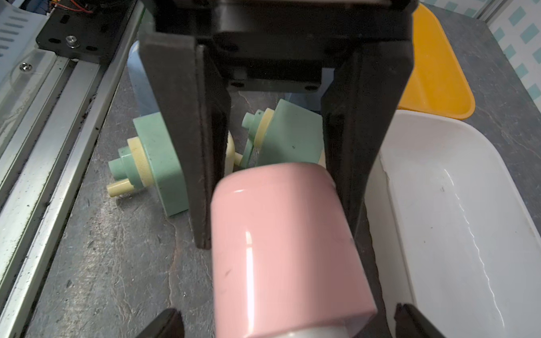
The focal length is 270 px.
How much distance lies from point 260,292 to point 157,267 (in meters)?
0.179

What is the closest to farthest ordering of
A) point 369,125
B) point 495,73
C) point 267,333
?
point 267,333 → point 369,125 → point 495,73

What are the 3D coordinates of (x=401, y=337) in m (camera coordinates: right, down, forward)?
(0.047, 0.056, 0.092)

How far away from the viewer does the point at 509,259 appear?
0.266 m

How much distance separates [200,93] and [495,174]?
1.123 feet

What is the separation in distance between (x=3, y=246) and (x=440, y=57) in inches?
21.38

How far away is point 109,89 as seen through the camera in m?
0.307

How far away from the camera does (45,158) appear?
257 mm

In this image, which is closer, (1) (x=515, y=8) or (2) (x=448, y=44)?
(2) (x=448, y=44)

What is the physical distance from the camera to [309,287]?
0.081 m

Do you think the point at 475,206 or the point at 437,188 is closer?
the point at 475,206

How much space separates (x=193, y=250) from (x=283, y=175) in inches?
6.58

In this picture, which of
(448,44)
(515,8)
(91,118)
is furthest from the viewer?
(515,8)

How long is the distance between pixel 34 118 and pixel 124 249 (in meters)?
0.154

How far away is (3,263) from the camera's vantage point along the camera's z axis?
213 millimetres

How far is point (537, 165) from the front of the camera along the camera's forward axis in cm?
40.9

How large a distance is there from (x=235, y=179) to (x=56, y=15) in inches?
13.99

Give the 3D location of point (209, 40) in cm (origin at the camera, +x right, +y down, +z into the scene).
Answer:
(-2.2, -4.4, 10.1)

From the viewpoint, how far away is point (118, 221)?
0.791 feet

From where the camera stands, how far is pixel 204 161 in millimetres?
109

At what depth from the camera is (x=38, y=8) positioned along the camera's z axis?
34.2 centimetres

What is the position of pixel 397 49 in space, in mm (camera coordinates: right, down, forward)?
(46, -40, 95)

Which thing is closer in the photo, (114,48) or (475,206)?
(475,206)
